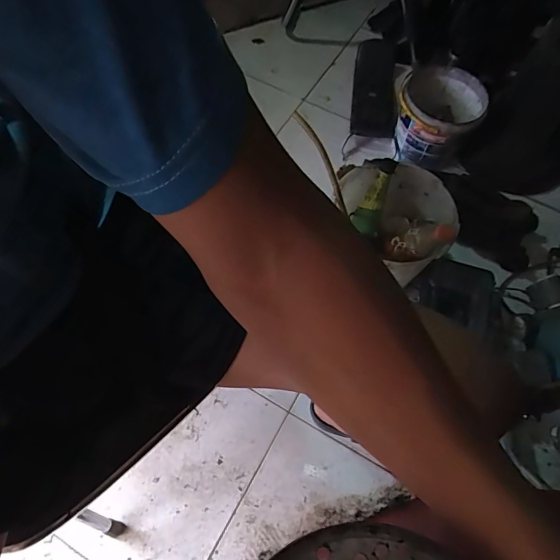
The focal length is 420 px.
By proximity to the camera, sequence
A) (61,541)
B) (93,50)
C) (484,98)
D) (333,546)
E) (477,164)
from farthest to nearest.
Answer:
(477,164) → (484,98) → (61,541) → (333,546) → (93,50)

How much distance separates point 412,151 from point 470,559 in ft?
3.458

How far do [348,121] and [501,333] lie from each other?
754 mm

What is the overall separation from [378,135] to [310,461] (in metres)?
0.889

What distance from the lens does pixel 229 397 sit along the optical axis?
887 mm

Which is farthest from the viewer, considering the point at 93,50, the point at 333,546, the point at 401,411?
the point at 333,546

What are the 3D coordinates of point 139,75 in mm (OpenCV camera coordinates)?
(-46, -66, 135)

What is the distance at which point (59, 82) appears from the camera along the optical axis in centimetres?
13.6

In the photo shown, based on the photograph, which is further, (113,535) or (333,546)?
(113,535)

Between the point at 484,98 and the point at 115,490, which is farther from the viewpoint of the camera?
the point at 484,98

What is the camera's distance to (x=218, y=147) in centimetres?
15.3

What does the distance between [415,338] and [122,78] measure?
0.163 m

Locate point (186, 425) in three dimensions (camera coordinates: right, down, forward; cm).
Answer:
(-19.3, 29.9, 85.5)

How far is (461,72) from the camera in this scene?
109.6cm

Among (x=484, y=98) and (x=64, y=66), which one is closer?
(x=64, y=66)

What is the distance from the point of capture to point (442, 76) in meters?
1.125

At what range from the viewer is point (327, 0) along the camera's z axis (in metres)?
1.533

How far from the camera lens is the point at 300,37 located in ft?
4.855

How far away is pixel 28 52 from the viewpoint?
130 millimetres

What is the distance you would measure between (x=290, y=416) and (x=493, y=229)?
0.687 m

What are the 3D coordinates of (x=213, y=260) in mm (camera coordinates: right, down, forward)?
(-31, -9, 191)

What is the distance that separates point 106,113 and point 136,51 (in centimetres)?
2.3

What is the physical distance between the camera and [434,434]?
198mm
